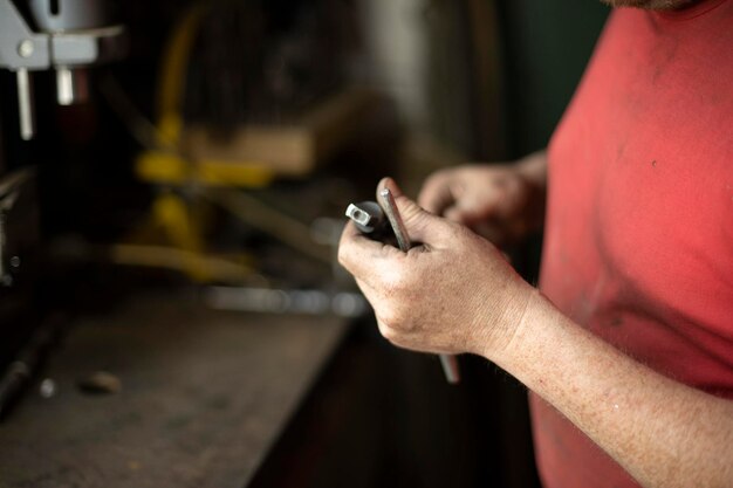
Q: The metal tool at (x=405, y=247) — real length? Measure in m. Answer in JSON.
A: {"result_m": 0.18}
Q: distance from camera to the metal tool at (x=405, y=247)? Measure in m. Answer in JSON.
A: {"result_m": 1.16}
